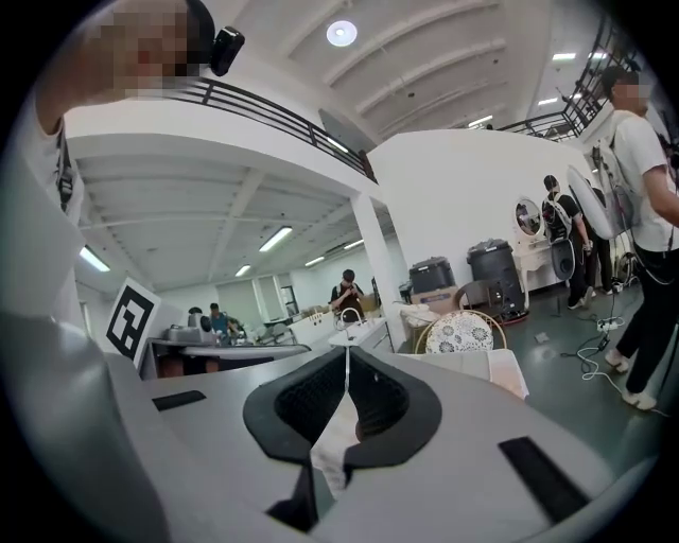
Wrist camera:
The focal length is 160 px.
The spot at pixel (220, 209) sits one hundred eighty-four centimetres from the camera.
Between the spot at pixel (416, 207) and the spot at pixel (286, 168), the nearer to the camera turns out to be the spot at pixel (286, 168).
Between the spot at pixel (487, 248) and the spot at pixel (251, 281), the lens is nearest to the spot at pixel (487, 248).
Out of the spot at pixel (480, 293) and the spot at pixel (400, 240), closest to the camera is the spot at pixel (480, 293).
The distance from the spot at pixel (480, 293) to the spot at pixel (487, 248) is fifty-two centimetres.
